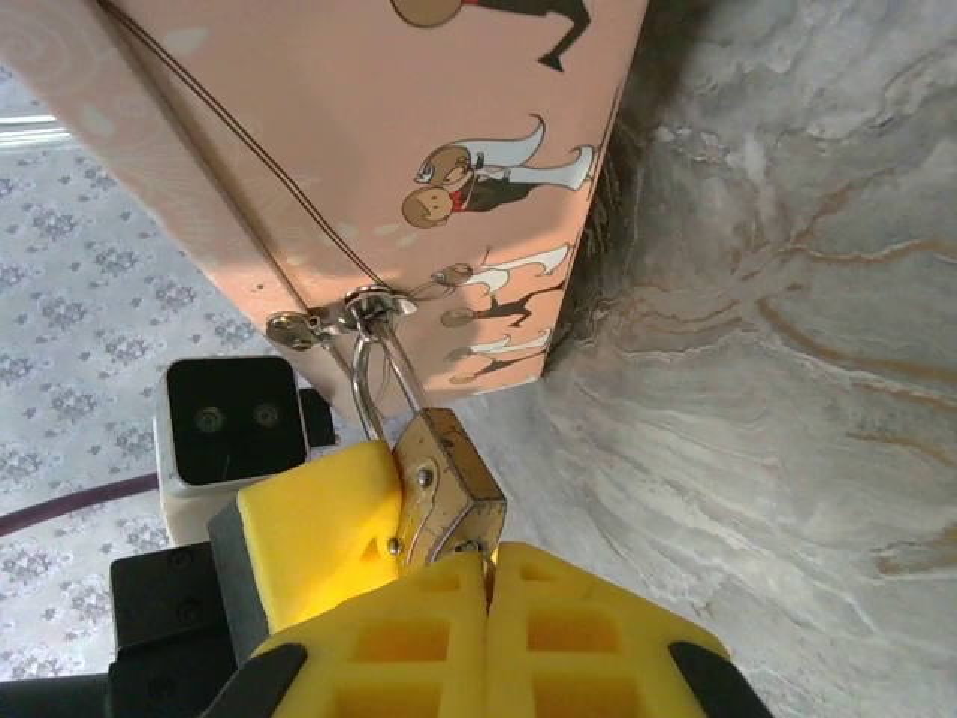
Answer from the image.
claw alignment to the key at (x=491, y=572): 0 centimetres to the right, then 1 centimetre up
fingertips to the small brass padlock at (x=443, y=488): 2 centimetres
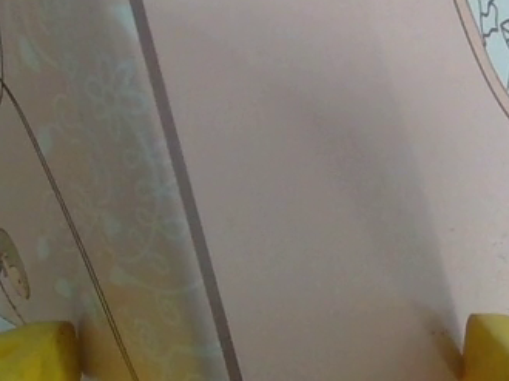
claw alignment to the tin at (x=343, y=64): 1 centimetre to the right, then 5 centimetres up
